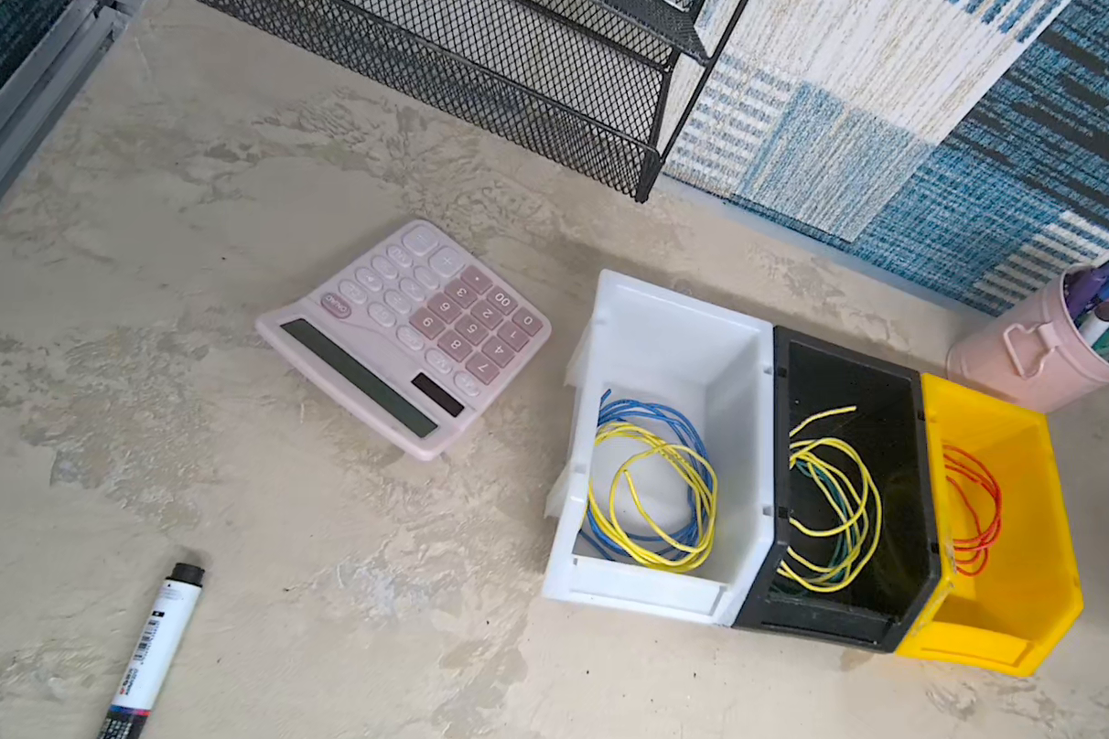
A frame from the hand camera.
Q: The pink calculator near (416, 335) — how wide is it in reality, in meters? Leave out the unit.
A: 0.120
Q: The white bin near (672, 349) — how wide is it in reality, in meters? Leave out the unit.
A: 0.122
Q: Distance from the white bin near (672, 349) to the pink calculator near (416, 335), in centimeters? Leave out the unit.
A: 16.5
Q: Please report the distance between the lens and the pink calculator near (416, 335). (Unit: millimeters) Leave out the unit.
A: 382
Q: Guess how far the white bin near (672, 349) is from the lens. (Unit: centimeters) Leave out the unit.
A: 41.8
